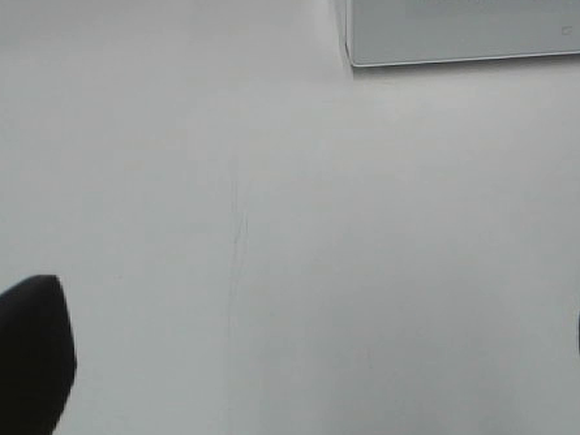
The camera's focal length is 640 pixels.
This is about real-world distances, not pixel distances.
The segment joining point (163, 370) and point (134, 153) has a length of 18 centimetres.
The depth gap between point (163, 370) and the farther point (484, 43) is 11 centimetres.
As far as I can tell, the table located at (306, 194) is 47 centimetres from the camera.
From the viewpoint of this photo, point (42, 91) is 56 centimetres away.
